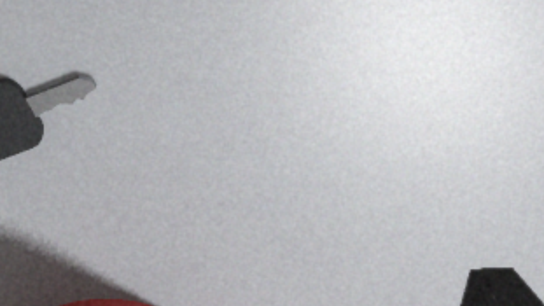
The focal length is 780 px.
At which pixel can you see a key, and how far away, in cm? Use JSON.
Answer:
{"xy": [9, 114], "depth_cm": 20.4}

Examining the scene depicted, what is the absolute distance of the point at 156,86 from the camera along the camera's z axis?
0.685ft

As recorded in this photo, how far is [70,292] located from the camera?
0.244 meters

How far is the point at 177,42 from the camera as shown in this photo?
0.203 metres

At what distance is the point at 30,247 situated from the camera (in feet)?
0.762

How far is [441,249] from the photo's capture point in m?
0.252
